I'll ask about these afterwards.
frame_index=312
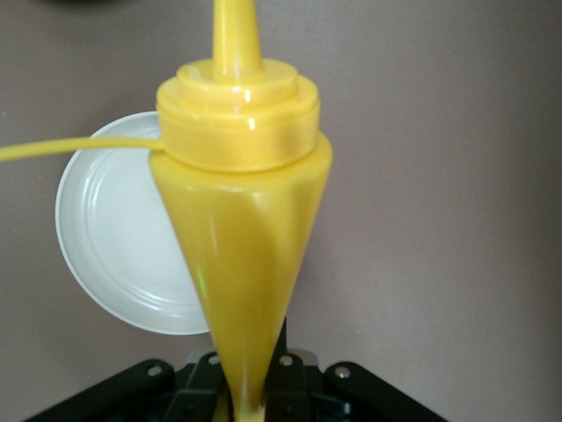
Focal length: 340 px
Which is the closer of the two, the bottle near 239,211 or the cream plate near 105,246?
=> The bottle.
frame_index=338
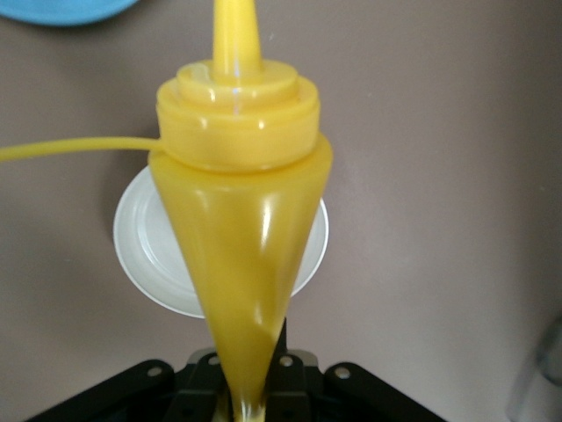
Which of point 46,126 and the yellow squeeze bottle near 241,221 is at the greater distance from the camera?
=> Point 46,126.
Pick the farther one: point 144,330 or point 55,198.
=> Point 144,330.
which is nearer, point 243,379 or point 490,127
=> Point 243,379.
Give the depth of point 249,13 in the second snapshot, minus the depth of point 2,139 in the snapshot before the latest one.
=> -7.0 cm.
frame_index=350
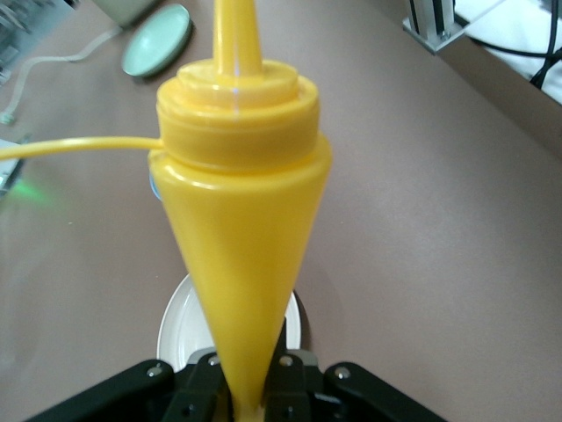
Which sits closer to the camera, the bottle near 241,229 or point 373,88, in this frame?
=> The bottle near 241,229.
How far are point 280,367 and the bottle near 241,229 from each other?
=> 6.3 cm.
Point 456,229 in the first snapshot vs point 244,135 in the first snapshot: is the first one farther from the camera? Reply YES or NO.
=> YES.
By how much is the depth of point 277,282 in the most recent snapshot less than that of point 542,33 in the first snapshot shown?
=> 19.6 cm.
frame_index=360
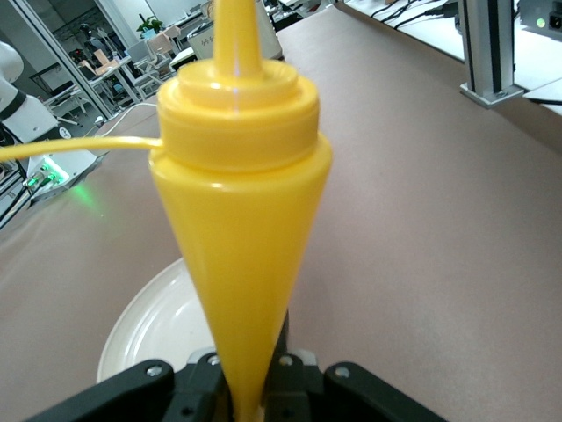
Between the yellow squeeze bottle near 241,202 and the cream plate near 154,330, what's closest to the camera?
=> The yellow squeeze bottle.
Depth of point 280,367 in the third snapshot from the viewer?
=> 11.4 cm.
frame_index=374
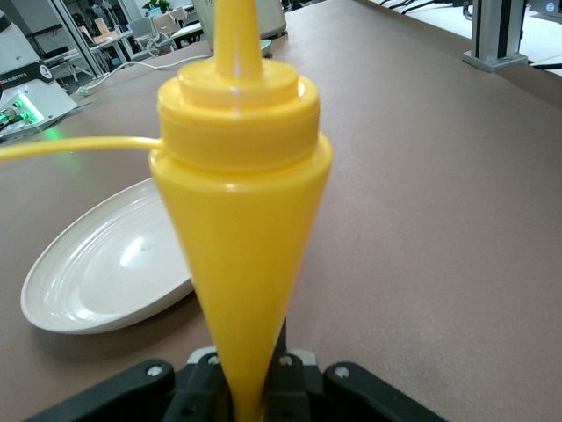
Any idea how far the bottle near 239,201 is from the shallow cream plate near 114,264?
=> 27.3 cm.
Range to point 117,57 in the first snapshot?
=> 28.6 cm.
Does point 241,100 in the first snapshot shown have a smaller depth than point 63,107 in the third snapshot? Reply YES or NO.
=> YES.
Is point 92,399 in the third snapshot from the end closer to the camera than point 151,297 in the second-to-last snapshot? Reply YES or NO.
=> YES.
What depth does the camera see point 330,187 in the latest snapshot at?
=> 30.9 cm.
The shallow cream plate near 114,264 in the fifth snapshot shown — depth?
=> 29.9 cm.
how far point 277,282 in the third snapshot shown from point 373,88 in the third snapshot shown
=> 43.1 cm.
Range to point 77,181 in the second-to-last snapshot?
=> 100.9 cm.
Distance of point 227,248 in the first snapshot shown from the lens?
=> 7.4 cm.
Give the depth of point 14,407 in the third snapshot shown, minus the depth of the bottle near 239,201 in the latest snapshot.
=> 47.8 cm.
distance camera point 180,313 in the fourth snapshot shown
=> 36.9 cm.
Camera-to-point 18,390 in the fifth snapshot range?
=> 22.2 cm.
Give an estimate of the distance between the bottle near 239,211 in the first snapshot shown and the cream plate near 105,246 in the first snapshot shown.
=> 29.0 cm.
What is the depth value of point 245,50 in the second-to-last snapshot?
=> 6.6 cm.
